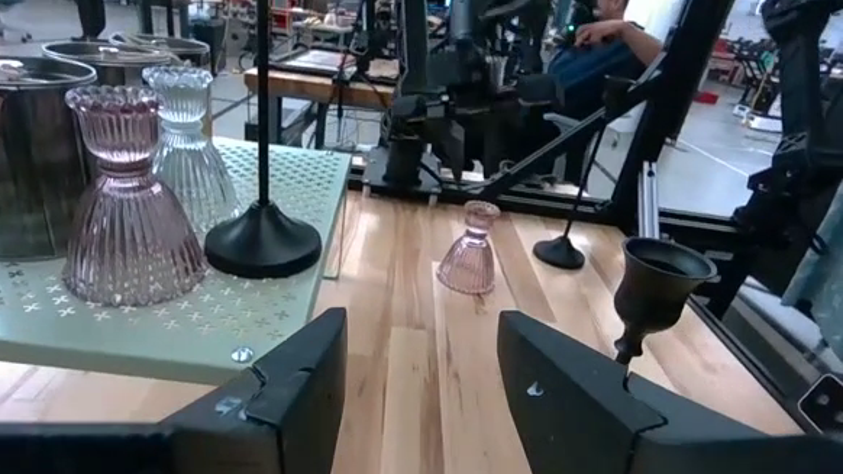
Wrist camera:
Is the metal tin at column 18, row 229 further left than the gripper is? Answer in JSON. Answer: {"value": true}
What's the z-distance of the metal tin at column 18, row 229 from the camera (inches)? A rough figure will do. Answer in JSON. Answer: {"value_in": 9}
